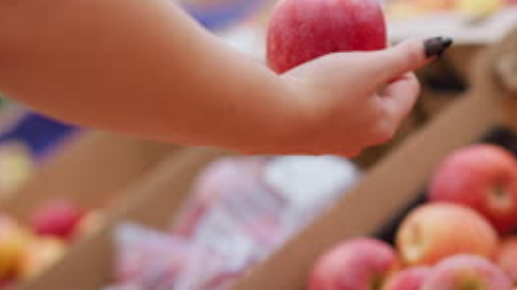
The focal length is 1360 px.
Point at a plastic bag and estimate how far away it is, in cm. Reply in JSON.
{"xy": [248, 224], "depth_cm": 129.8}
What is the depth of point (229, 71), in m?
0.782
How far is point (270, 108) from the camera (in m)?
0.794
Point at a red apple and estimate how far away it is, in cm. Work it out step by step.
Location: (324, 24)
Edges: (268, 39), (381, 8)
Apparent size = √((381 - 268)² + (39 - 8)²) = 117 px
True size ≈ 7.7 cm
Distance = focal length × true size / apparent size = 1360 × 7.7 / 117 = 89.5 cm
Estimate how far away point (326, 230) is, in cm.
117.5
